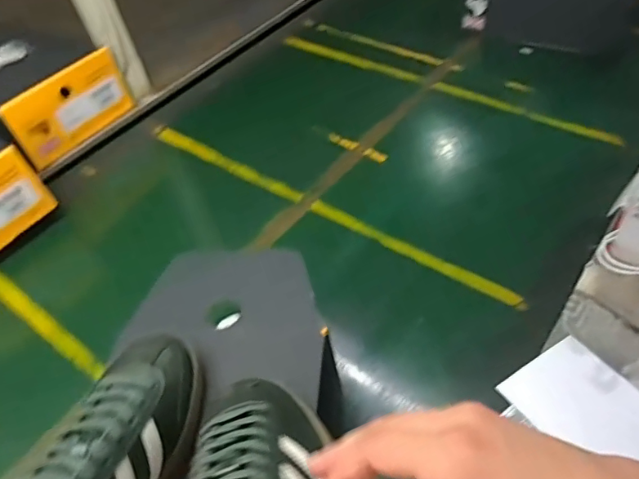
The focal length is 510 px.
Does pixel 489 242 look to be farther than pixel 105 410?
Yes

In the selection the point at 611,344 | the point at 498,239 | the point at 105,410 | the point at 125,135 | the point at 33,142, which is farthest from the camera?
the point at 125,135

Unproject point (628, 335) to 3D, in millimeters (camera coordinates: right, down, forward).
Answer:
(324, 101, 504)

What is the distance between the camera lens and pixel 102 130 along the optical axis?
0.886 m

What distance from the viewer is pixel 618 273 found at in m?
0.486

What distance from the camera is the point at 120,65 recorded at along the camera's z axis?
2.936ft

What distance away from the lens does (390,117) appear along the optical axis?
861mm

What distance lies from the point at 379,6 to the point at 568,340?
0.982m

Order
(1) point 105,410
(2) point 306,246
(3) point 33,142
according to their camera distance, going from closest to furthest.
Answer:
(1) point 105,410, (2) point 306,246, (3) point 33,142

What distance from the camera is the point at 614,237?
0.486m

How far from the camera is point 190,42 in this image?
1.382 meters

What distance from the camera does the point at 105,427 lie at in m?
0.353

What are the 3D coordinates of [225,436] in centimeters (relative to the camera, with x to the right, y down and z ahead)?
(-6.2, 13.2, 33.9)

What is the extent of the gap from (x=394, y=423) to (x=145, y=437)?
215 mm

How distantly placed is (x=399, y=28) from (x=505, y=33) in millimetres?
310

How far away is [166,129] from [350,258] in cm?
45.6

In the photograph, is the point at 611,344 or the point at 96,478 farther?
the point at 611,344

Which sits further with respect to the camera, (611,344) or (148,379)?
(611,344)

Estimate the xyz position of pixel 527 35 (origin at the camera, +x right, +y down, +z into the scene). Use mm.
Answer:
(403, -391, 967)

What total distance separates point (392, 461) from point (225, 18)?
1.366 m

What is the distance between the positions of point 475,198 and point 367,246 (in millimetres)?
209

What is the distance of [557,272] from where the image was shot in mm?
656

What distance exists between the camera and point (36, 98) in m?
0.795
